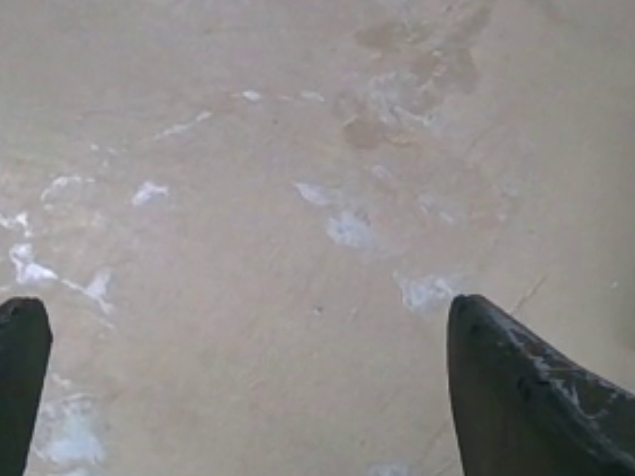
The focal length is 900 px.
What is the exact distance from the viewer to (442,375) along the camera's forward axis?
0.33m

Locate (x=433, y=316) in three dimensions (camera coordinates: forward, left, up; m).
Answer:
(0.331, -0.042, -0.028)

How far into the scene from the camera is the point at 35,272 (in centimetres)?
31.3

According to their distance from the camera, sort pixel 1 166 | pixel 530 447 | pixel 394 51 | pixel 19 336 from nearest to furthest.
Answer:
pixel 530 447 → pixel 19 336 → pixel 1 166 → pixel 394 51

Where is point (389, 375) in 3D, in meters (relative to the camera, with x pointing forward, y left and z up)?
(0.328, -0.026, -0.049)

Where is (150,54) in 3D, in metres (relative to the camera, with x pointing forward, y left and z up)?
(0.323, 0.061, 0.067)

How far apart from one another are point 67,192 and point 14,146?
0.082 ft

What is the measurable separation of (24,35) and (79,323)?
0.10 metres

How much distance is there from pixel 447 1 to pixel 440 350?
132 millimetres

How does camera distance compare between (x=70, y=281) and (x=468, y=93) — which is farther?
(x=468, y=93)

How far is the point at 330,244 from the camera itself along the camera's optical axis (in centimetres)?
32.8

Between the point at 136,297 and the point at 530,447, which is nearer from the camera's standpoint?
the point at 530,447

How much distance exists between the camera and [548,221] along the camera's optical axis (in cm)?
33.9

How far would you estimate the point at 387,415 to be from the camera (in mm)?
327

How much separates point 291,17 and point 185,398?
0.14 meters

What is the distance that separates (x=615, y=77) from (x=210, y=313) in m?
0.18

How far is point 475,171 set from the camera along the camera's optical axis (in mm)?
337

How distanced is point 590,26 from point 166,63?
0.539ft

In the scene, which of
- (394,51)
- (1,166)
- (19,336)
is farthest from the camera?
(394,51)

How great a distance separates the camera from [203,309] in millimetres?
320

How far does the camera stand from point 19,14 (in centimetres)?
31.7

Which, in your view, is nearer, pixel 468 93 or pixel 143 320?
pixel 143 320

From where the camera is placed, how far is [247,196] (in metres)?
0.32
